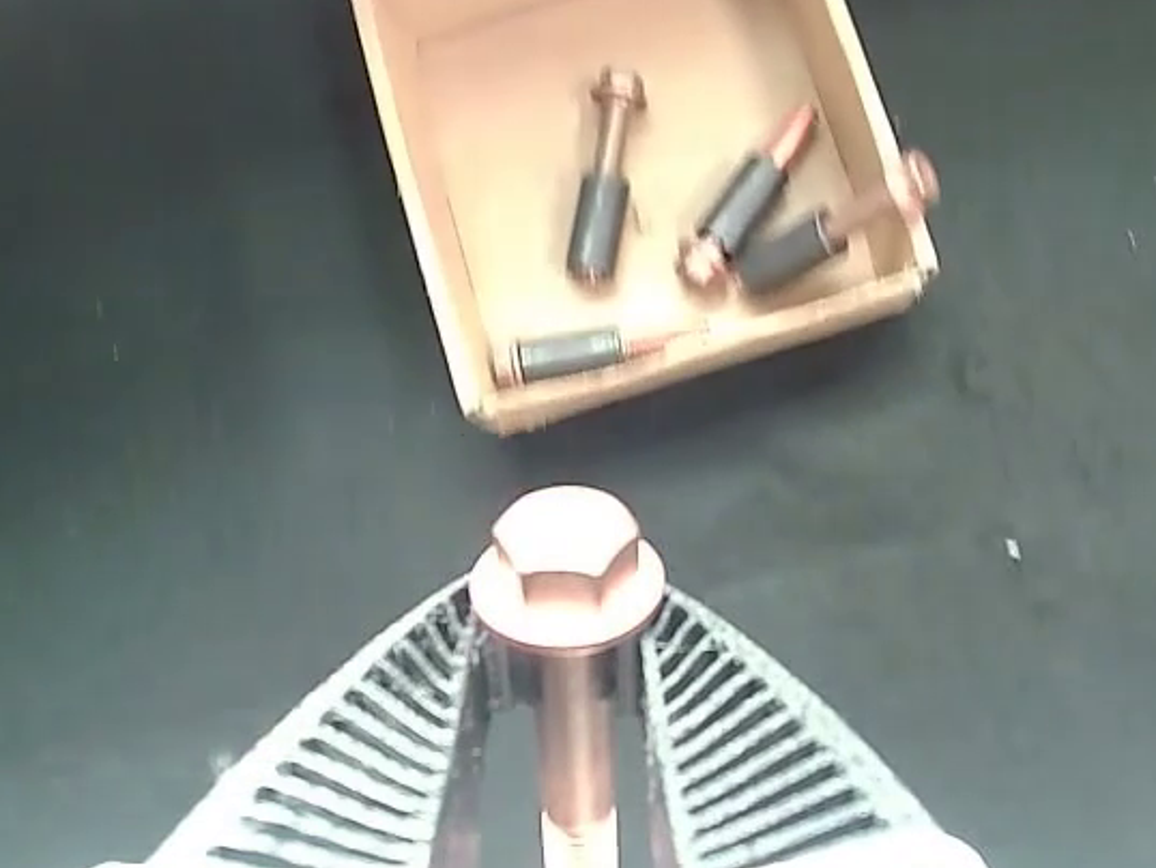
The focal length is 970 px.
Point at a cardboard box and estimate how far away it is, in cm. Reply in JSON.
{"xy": [424, 192], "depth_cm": 33.6}
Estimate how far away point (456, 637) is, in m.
0.113
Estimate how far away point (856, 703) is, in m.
0.320
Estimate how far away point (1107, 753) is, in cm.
31.2
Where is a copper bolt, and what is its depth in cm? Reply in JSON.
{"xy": [566, 695], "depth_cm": 11.4}
